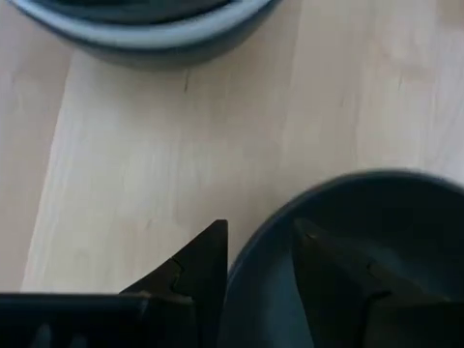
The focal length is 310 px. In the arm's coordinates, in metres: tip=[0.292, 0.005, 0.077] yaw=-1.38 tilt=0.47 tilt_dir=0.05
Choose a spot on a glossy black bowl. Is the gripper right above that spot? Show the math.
Glossy black bowl: at (159, 38)
Going straight down, the gripper lands at: (236, 223)
Offset right in the picture ≈ -0.036 m
Offset up in the picture ≈ 0.073 m
Picture right, in the arm's axes = (cos(yaw), sin(yaw)) = (cos(-1.38), sin(-1.38)) = (0.190, -0.982)
Picture up, in the arm's axes = (-sin(yaw), cos(yaw)) = (0.982, 0.190)
Move = offset right * picture right + offset up * picture up = -0.036 * (0.190, -0.982) + 0.073 * (0.982, 0.190) = (0.065, 0.049) m
New position = tip + move = (0.292, 0.005) + (0.065, 0.049) = (0.357, 0.054) m
Length of the move = sqrt(0.065^2 + 0.049^2) = 0.081 m
Lined up (within 0.02 m)? 0.081 >= 0.02, so no
